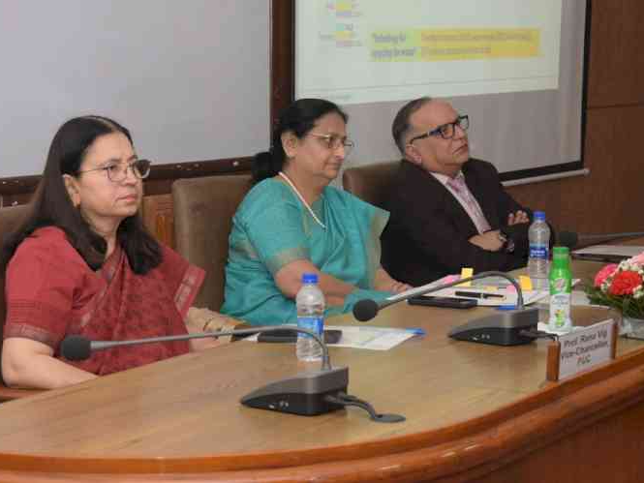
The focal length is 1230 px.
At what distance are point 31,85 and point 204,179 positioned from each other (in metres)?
0.55

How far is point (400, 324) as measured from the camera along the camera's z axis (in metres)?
2.84

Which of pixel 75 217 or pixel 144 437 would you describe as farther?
pixel 75 217

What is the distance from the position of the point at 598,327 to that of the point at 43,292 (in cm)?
117

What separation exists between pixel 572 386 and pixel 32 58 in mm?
1882

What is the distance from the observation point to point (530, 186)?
19.5 feet

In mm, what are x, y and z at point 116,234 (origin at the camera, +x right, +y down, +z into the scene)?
(-495, -16, 2956)

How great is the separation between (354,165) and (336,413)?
2.72 meters

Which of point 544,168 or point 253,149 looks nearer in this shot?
point 253,149

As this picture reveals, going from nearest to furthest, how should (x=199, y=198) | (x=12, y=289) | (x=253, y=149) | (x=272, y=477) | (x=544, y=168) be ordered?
(x=272, y=477) → (x=12, y=289) → (x=199, y=198) → (x=253, y=149) → (x=544, y=168)

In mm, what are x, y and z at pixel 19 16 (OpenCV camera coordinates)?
(-829, -616, 3362)

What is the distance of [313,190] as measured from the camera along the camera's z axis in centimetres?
375

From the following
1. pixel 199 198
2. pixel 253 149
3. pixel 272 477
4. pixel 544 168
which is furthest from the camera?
pixel 544 168

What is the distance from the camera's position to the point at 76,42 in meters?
3.52

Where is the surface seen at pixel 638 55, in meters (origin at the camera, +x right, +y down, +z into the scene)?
(1.74, -1.02, 6.74)

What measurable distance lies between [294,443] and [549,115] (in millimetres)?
4330

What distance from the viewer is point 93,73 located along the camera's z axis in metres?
3.58

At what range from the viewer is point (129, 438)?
1.88 meters

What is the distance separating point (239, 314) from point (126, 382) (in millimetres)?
1383

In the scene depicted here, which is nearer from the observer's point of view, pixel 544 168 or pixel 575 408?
pixel 575 408

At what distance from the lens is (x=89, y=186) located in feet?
9.29

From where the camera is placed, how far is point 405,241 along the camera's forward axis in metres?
4.22

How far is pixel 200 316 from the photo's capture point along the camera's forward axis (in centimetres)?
317
